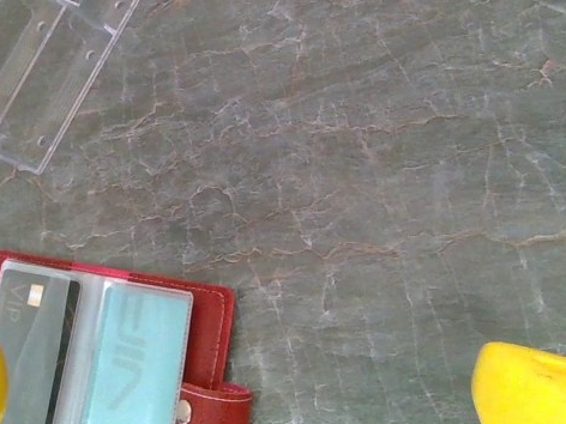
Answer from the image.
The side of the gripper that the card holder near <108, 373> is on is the left.
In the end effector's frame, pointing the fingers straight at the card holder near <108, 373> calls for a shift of 62 mm to the left and 103 mm down.
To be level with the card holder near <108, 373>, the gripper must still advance 92 mm.
